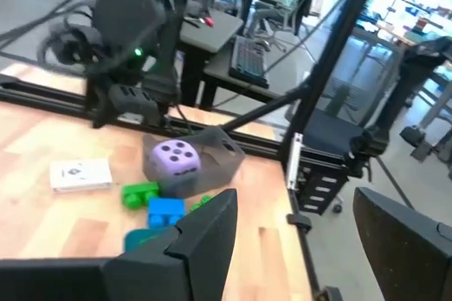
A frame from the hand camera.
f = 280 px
Let me know whether the green brick at column 139, row 195 exceeds 4.1 inches in width. -> No
How far is the green brick at column 139, row 195 from me, looking through this camera in inches? Digits only. -> 20.7
I'm trying to tell which is farther from the camera, the grey tray or the white card. -> grey tray
So how far away from us is the purple die in this picture in inches? Digits only. -> 21.8
depth check: the wooden table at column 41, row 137 vs the blue brick at column 165, row 211, which is farther -> wooden table
